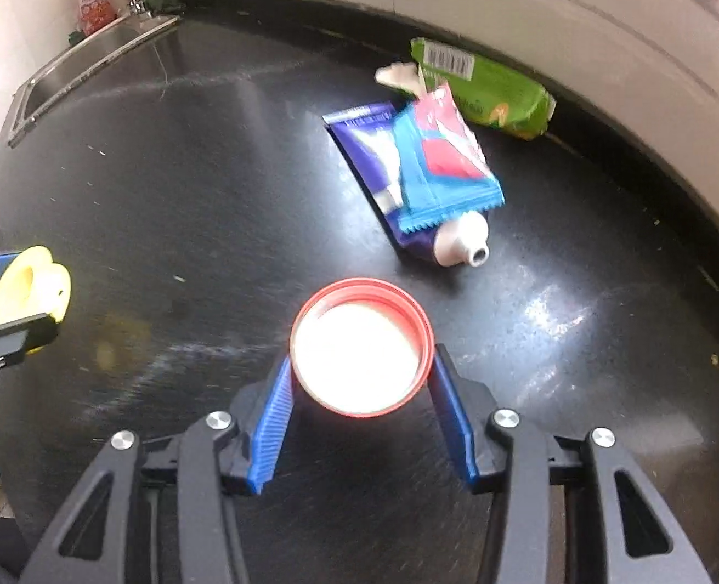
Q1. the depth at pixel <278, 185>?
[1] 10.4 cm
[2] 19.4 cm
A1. 2

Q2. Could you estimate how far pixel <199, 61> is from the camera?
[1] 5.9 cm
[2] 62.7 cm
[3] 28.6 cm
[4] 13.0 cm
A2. 3

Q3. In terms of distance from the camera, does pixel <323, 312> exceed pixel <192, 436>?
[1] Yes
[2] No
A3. 1

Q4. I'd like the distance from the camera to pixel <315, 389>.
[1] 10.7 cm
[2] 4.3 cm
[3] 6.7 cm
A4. 1

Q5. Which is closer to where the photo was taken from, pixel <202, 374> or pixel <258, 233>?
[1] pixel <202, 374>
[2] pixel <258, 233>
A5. 1

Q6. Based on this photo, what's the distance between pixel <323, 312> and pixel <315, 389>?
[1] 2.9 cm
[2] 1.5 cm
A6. 1

